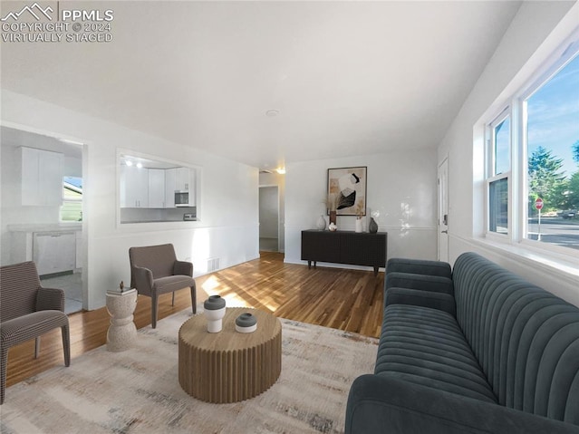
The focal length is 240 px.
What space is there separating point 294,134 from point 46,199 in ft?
16.0

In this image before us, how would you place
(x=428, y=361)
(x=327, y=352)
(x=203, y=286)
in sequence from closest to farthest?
(x=428, y=361)
(x=327, y=352)
(x=203, y=286)

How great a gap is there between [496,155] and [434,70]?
972mm

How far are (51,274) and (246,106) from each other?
5.13 m

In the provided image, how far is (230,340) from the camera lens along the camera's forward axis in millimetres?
1631

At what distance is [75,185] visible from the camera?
5.40m

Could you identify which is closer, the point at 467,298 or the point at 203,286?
the point at 467,298

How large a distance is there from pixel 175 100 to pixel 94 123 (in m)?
1.41

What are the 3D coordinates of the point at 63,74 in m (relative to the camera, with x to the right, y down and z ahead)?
(-2.01, -1.27, 2.16)

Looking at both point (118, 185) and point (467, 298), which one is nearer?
point (467, 298)

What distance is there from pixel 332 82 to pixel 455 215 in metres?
2.35

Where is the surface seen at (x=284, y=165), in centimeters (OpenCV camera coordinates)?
(-14, -134, 629)

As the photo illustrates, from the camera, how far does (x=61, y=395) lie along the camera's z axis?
5.26ft

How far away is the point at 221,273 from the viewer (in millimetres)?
5014

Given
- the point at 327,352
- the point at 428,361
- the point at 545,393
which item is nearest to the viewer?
the point at 545,393

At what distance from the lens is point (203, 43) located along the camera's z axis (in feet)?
5.77

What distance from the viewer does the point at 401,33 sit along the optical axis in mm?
1648

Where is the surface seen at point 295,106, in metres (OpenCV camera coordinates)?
(0.07, -1.28, 2.79)

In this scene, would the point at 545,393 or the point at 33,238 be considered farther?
the point at 33,238

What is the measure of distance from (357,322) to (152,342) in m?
2.09

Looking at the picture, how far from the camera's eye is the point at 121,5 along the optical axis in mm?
1441

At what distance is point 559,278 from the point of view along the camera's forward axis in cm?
108

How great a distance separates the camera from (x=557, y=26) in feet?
3.75
